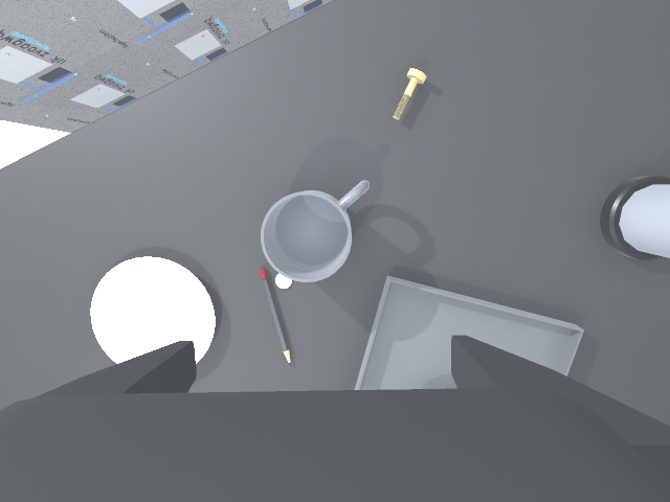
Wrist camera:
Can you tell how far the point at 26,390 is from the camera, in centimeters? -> 52.4 centimeters
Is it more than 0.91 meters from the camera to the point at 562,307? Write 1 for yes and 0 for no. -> 0
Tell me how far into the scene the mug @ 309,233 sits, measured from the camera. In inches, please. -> 19.0 inches
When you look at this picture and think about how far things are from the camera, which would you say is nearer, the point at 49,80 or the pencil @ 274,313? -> The pencil @ 274,313
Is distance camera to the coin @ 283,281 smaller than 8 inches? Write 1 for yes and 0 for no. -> 0
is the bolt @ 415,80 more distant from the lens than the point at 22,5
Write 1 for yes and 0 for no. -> 0
